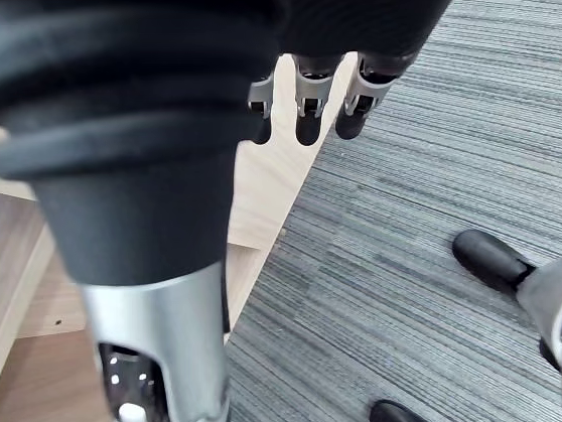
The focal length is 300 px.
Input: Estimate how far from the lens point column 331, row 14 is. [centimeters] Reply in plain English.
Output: The camera sees point column 331, row 14 at a depth of 6.7 centimeters.
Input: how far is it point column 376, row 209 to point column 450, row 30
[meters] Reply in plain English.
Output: Measured in 3D, the distance from point column 376, row 209 to point column 450, row 30 is 0.391 meters.
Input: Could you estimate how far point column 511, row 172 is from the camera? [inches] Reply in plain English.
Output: The range from the camera to point column 511, row 172 is 21.4 inches.
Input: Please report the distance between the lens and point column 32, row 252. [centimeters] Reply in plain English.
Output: Point column 32, row 252 lies at roughly 26.2 centimeters from the camera.
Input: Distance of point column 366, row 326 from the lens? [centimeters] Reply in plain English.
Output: The camera is separated from point column 366, row 326 by 57.8 centimeters.
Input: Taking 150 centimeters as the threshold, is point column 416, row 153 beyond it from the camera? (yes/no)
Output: No
